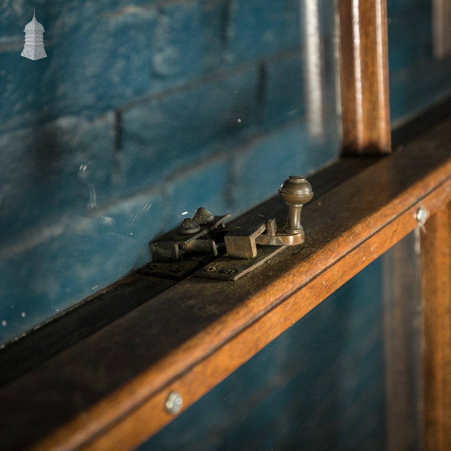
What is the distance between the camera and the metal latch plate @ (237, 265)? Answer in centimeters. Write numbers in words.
Thirty-eight centimetres
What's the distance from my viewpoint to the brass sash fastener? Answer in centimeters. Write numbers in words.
Thirty-eight centimetres
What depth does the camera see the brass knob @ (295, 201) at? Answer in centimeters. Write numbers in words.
Thirty-eight centimetres
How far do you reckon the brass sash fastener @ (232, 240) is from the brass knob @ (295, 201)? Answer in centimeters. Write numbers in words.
Three centimetres
